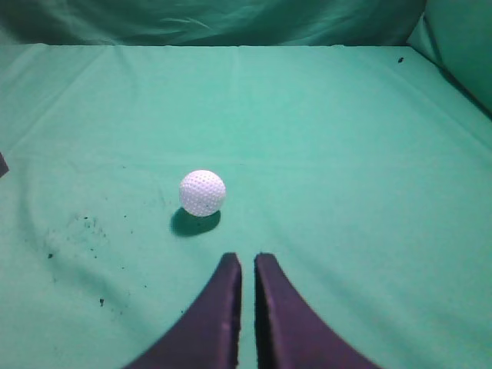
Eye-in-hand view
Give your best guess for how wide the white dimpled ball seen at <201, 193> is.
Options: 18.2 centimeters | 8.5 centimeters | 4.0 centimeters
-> 4.0 centimeters
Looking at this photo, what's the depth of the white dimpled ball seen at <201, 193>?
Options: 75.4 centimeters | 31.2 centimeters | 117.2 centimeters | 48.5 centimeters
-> 31.2 centimeters
